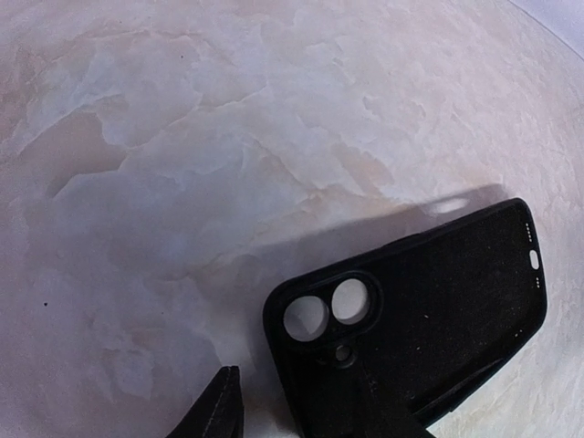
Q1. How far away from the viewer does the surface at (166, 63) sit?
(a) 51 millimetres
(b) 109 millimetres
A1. b

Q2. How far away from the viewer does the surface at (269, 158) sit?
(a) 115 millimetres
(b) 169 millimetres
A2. a

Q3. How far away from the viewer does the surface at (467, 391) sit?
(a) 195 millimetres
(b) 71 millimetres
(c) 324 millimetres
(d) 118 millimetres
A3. d

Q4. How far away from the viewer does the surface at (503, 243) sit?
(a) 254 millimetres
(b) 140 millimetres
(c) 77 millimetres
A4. b

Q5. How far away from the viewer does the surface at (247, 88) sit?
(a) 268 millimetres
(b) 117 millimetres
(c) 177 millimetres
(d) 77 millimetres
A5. b

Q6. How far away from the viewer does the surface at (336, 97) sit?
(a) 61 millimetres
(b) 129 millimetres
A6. b

